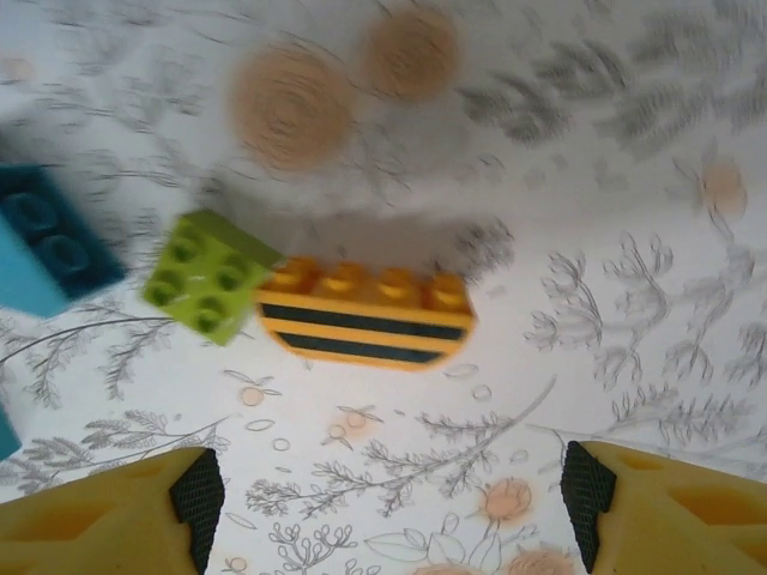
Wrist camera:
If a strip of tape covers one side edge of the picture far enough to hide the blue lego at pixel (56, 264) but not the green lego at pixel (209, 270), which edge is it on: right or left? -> left
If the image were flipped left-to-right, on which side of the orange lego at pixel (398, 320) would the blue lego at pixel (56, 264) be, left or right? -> right
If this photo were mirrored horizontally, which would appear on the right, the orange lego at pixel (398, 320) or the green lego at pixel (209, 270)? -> the green lego
